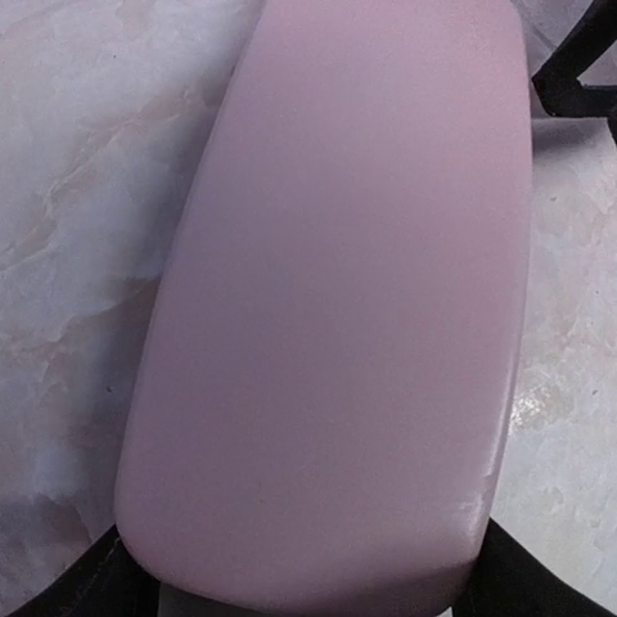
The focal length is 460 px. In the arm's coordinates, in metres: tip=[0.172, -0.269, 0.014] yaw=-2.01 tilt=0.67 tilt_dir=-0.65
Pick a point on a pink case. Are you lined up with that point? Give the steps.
Pink case: pixel (315, 436)
Spot straight below the gripper: (301, 534)
Gap right in the picture ≈ -0.001 m
Gap up in the picture ≈ 0.025 m
Picture right, in the arm's axes = (cos(yaw), sin(yaw)) = (cos(-2.01), sin(-2.01)) = (-0.425, -0.905)
Picture up, in the arm's axes = (-sin(yaw), cos(yaw)) = (0.905, -0.425)
Move = gap right × picture right + gap up × picture up = -0.001 × (-0.425, -0.905) + 0.025 × (0.905, -0.425) = (0.023, -0.010) m
Goal = tip + move = (0.172, -0.269) + (0.023, -0.010) = (0.195, -0.279) m
Length of the move = √(0.023² + (-0.010)²) = 0.025 m
Lined up (within 0.02 m)? 0.025 ≥ 0.02, so no
